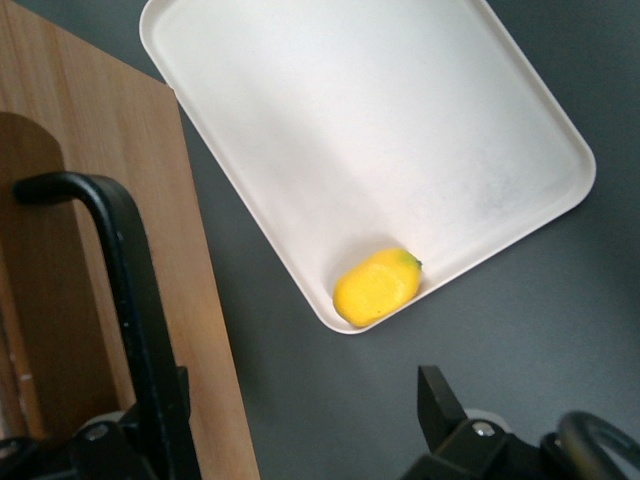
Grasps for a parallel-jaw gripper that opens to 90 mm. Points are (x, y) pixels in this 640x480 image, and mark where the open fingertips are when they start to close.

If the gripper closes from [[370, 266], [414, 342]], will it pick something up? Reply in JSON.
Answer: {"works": false, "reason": "finger_hits_object"}

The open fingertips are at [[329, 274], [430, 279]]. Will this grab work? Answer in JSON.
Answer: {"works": true}

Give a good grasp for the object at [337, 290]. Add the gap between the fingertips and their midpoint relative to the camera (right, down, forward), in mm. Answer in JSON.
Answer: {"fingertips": [[356, 249], [400, 315]], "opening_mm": 70, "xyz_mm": [48, 37, 345]}

